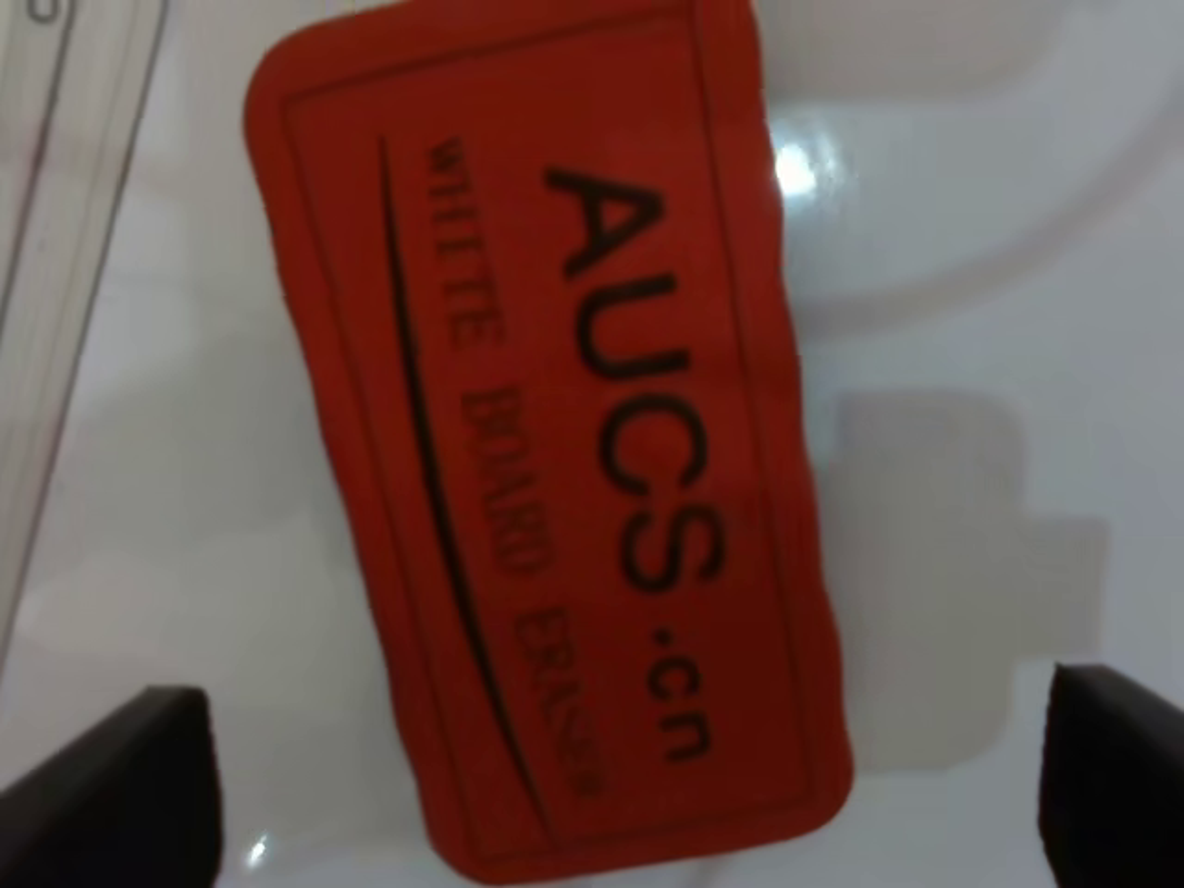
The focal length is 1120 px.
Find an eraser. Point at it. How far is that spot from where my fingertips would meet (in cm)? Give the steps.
Where the fingertips would meet: at (619, 727), depth: about 12.0 cm
Eraser: at (554, 426), depth: about 12.7 cm
Ahead = object depth - fingertip depth = 12.7 - 12.0 = 0.7 cm
Right of the fingertips: about -0.7 cm
Down from the fingertips: about -3.2 cm
Total distance = sqrt(ahead^2 + right^2 + down^2) = sqrt(0.7^2 + (-0.7)^2 + (-3.2)^2) = 3.3 cm
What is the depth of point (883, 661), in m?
0.17
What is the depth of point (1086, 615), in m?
0.16
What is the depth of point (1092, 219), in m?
0.14
